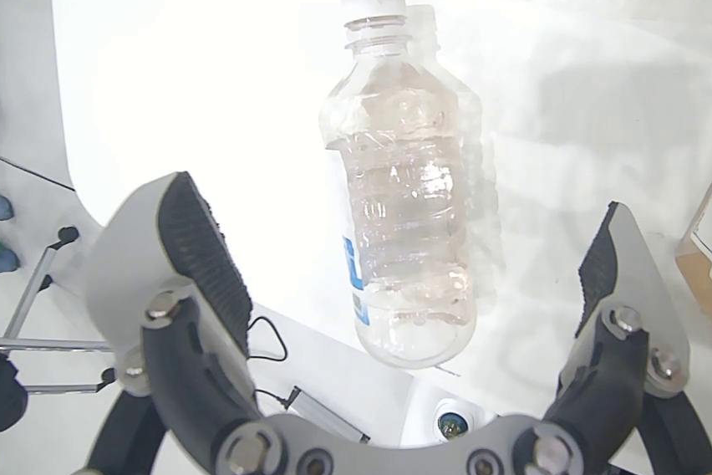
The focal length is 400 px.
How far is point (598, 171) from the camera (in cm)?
20.1
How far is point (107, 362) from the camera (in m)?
1.590
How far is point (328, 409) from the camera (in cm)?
123.6
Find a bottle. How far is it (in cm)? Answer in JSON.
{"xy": [390, 120], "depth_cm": 17.0}
